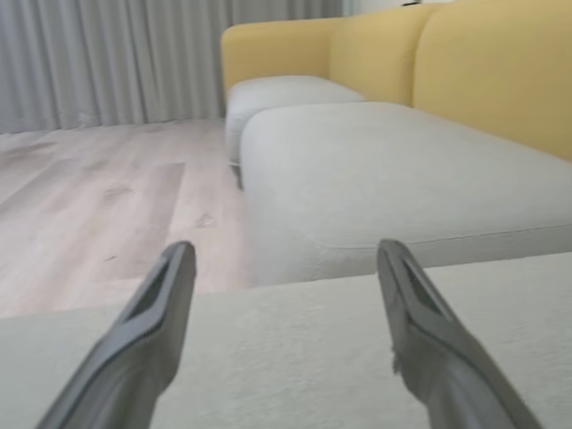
Comparing point x=463, y=38 and point x=56, y=116, the more distant object is point x=56, y=116.
The 3D distance between point x=198, y=190 and point x=56, y=116 comes to 2.2 metres.
The estimated depth of point x=323, y=391 from the camera is 0.3 metres.
Along the optical axis, point x=244, y=257 is offset behind point x=195, y=366 by 1.0 metres.
Of point x=358, y=301 and point x=198, y=190, the one with the larger depth is point x=198, y=190.
